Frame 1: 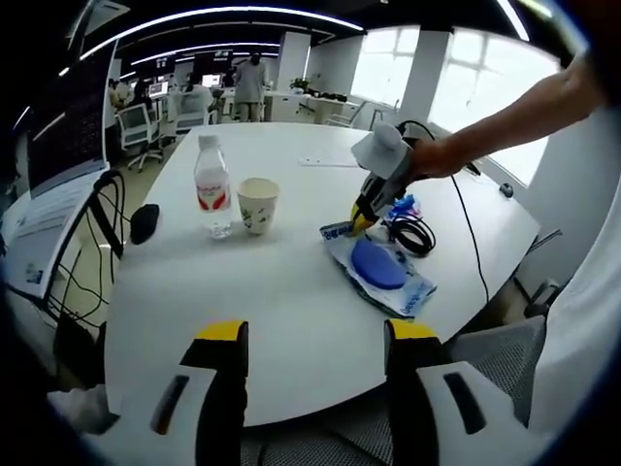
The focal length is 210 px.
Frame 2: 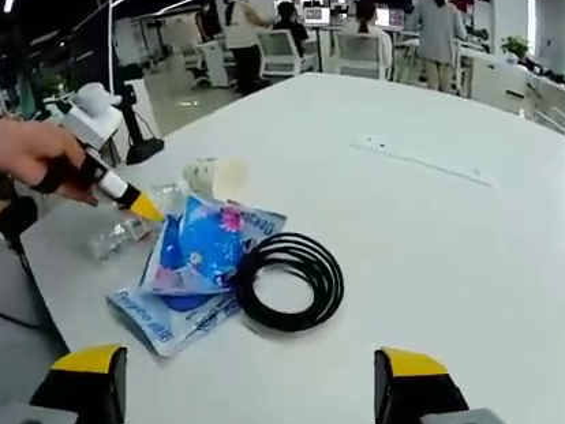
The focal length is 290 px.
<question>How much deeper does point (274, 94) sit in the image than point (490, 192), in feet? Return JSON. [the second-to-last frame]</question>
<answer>{"result_ft": 5.4}</answer>
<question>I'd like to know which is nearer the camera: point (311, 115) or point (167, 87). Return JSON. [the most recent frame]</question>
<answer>{"result": "point (311, 115)"}</answer>
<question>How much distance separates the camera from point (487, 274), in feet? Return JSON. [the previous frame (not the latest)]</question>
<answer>{"result_ft": 1.2}</answer>
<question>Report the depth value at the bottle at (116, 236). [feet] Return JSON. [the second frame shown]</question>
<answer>{"result_ft": 1.3}</answer>
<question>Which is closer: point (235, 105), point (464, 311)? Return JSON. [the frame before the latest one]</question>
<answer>{"result": "point (464, 311)"}</answer>
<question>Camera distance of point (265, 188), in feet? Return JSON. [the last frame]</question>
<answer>{"result_ft": 1.5}</answer>
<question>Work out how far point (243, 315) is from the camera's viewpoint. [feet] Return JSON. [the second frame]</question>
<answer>{"result_ft": 0.9}</answer>
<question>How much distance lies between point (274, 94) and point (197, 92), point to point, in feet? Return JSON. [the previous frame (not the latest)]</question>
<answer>{"result_ft": 4.1}</answer>
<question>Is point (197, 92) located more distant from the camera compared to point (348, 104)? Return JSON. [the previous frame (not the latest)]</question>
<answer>{"result": false}</answer>
